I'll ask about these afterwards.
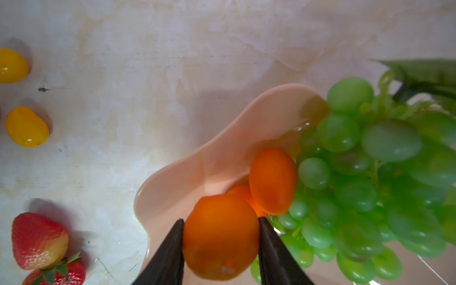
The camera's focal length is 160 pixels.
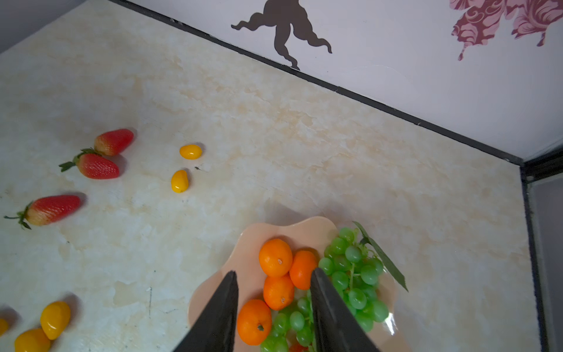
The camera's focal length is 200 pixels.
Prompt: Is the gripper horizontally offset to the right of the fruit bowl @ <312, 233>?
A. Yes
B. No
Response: B.

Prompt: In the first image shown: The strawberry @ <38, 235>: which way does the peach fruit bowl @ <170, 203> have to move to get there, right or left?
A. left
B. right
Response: A.

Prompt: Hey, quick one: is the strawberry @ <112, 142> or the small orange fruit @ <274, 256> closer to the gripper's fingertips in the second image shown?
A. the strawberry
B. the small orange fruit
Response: B.

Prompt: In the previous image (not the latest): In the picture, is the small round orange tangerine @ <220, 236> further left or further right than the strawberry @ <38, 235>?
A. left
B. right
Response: B.

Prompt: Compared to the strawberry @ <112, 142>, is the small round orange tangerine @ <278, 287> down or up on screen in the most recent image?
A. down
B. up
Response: A.

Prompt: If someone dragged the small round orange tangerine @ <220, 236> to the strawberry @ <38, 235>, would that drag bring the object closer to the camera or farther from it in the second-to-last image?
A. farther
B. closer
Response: A.

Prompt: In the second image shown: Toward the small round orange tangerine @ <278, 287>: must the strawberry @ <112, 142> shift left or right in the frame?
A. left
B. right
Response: B.

